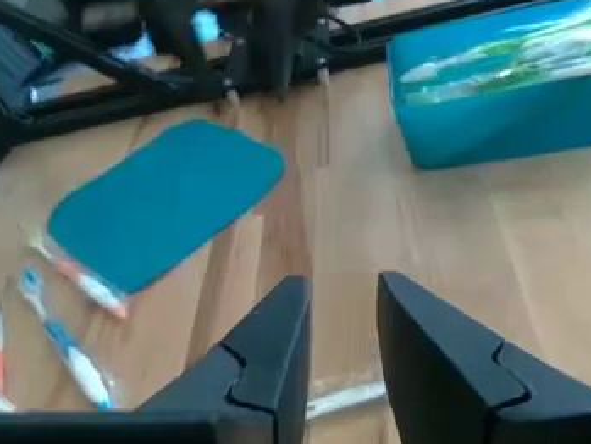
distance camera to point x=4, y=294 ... 47.7 cm
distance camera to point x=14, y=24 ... 59.0 cm
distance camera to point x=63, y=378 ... 39.1 cm
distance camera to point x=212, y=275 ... 42.7 cm
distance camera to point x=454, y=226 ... 39.7 cm
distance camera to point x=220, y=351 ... 7.2 cm
